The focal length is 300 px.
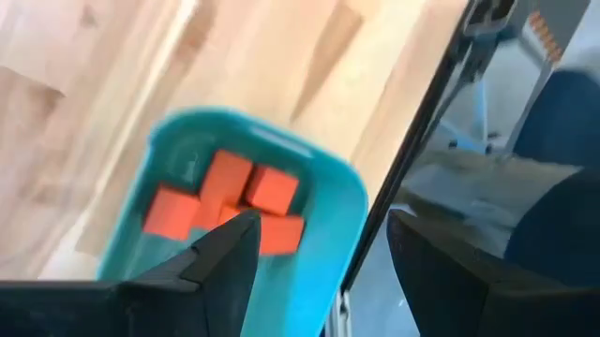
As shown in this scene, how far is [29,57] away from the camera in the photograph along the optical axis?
18.3 cm

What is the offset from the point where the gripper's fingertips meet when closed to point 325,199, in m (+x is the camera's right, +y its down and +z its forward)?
(0.009, 0.004, 0.135)

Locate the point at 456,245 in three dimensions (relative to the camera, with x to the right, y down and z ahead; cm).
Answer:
(3.9, 1.9, 7.7)

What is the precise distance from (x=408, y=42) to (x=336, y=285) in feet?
0.791

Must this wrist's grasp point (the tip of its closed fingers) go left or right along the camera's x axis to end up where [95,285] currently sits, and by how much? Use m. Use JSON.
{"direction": "left", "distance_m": 0.035}

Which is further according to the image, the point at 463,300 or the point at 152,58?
the point at 152,58

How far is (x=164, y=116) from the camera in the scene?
0.221 meters

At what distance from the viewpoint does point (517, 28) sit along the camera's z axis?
11.20 inches

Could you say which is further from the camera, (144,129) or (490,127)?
(490,127)

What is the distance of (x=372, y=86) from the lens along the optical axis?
29.2 centimetres

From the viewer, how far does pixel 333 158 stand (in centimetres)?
19.2

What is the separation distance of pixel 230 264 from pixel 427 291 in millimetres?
52

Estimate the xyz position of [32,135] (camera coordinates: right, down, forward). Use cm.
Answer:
(-17.1, -2.3, 19.1)

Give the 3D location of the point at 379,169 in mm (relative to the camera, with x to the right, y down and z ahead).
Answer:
(80, -1, 314)

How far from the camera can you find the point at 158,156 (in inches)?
8.23

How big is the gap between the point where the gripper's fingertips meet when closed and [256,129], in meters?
0.091

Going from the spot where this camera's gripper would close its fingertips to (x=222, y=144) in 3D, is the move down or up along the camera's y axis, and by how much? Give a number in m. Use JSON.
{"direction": "up", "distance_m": 0.040}

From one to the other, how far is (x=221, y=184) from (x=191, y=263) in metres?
0.165

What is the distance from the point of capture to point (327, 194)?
0.793 ft

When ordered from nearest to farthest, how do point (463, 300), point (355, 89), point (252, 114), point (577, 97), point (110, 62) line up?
point (463, 300) < point (110, 62) < point (252, 114) < point (355, 89) < point (577, 97)

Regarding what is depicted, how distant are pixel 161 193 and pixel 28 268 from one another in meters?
0.106

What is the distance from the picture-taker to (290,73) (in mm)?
255

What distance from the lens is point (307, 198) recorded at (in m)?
0.261

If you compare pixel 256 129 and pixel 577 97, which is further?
pixel 577 97

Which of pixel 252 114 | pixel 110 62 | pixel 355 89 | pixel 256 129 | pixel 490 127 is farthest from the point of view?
pixel 490 127

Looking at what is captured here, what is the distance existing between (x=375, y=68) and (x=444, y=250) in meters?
0.249

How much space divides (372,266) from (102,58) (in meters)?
0.309
